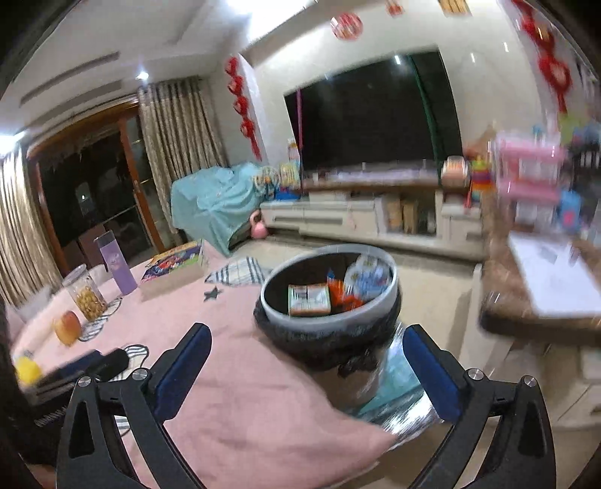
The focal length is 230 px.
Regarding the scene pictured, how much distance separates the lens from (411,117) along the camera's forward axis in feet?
3.288

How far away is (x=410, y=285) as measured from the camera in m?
1.033

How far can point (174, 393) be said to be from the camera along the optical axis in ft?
0.217

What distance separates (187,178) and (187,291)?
2.347 m

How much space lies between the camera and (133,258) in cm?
300.8

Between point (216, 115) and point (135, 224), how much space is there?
214.4 cm

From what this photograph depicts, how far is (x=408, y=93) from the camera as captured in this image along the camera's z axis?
92.9 cm

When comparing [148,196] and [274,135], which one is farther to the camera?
[148,196]

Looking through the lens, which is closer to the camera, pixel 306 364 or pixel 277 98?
pixel 306 364

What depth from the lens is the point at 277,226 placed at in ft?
6.708

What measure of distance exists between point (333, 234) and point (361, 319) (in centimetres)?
139.4

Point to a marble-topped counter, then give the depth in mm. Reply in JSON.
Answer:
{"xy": [500, 293], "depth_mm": 259}

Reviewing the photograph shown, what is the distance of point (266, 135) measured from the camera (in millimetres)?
2030

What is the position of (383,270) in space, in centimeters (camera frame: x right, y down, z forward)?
(10.8, 1.7, 30.8)

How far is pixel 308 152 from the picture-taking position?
5.304ft

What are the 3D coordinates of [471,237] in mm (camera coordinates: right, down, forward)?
(827, -101, 929)

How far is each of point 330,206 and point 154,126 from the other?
2.315 m
